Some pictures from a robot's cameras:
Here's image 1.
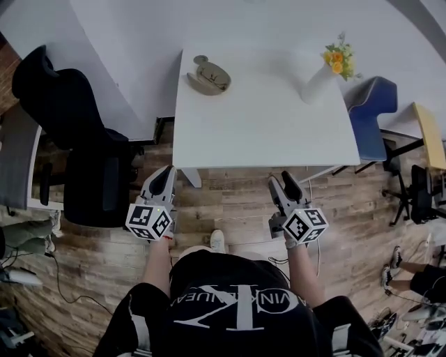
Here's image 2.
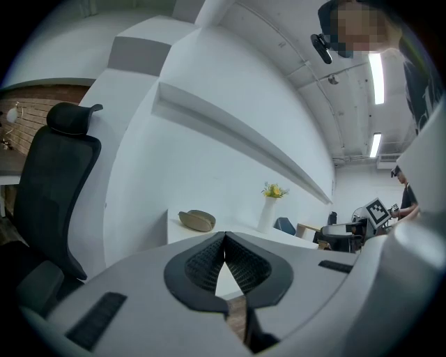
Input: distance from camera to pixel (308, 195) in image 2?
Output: Approx. 70.4 inches.
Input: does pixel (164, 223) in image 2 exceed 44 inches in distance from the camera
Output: No.
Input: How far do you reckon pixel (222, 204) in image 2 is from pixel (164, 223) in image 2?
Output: Approx. 17.7 inches.
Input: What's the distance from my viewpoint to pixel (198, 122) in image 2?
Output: Approx. 29.4 inches.
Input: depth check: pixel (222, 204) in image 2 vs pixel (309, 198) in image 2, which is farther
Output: Pixel (309, 198) in image 2.
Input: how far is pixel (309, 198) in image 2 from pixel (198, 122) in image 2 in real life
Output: Approx. 95.4 inches.
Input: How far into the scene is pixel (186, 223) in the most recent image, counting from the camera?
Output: Approx. 16.8 inches.
